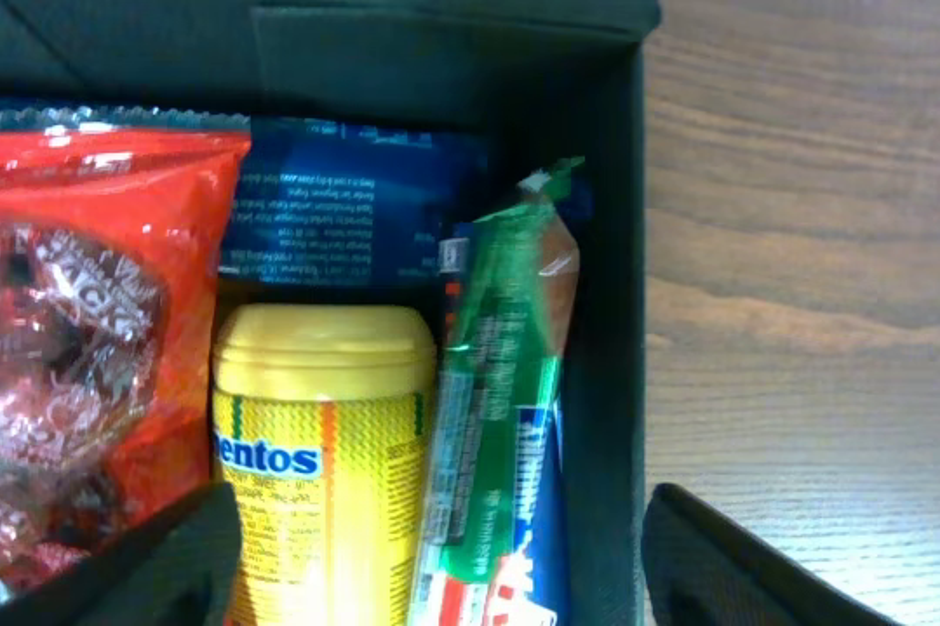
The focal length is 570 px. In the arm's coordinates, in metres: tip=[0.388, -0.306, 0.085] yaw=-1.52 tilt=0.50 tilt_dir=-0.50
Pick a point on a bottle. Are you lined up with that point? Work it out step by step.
Bottle: pixel (324, 367)
Spot straight below the gripper: (386, 451)
Offset right in the picture ≈ -0.014 m
Offset up in the picture ≈ 0.020 m
Picture right, in the arm's axes = (cos(yaw), sin(yaw)) = (cos(-1.52), sin(-1.52)) = (0.051, -0.999)
Picture up, in the arm's axes = (-sin(yaw), cos(yaw)) = (0.999, 0.051)
Move = offset right * picture right + offset up * picture up = -0.014 * (0.051, -0.999) + 0.020 * (0.999, 0.051) = (0.019, 0.015) m
Target = tip + move = (0.388, -0.306) + (0.019, 0.015) = (0.407, -0.291) m
Length of the move = sqrt(0.019^2 + 0.015^2) = 0.024 m
Lined up (within 0.02 m)? 0.024 >= 0.02, so no
